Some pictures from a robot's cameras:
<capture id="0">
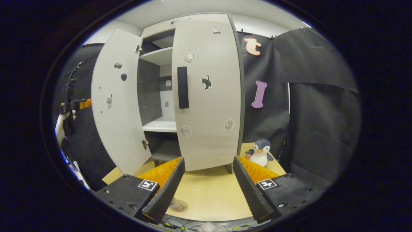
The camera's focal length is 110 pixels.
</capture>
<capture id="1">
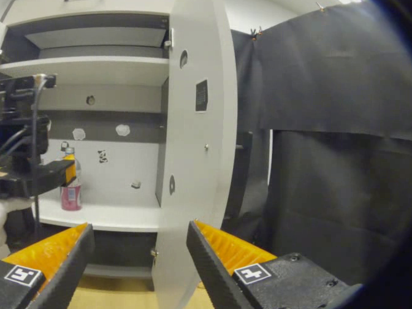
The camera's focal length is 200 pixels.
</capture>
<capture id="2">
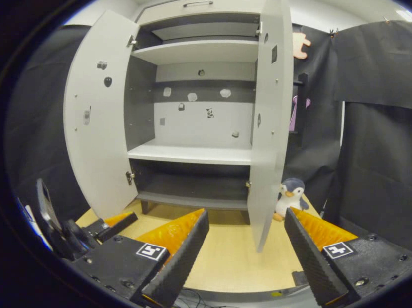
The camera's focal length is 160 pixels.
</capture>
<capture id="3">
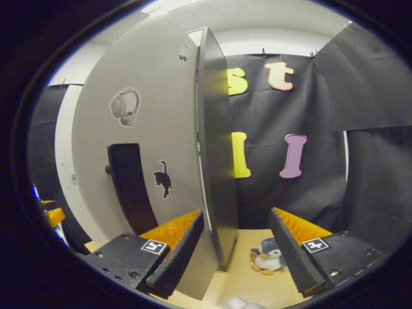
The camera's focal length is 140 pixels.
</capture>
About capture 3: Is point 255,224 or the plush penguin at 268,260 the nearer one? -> plush penguin at 268,260
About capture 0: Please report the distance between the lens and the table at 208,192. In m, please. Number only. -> 0.387
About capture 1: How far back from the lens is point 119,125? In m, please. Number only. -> 0.603
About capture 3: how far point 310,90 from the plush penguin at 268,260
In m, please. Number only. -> 1.015
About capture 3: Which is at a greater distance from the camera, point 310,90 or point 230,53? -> point 230,53
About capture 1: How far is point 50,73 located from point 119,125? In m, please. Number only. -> 0.302
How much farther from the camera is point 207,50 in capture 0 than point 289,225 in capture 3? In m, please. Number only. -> 0.216
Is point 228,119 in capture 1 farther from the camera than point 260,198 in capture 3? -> no
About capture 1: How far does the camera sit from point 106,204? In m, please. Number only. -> 0.517
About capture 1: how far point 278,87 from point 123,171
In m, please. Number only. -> 0.890
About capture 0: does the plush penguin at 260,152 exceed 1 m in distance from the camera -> no
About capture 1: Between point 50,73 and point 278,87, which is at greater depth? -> point 278,87
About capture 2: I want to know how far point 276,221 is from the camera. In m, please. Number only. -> 0.605
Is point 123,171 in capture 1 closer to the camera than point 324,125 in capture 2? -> yes
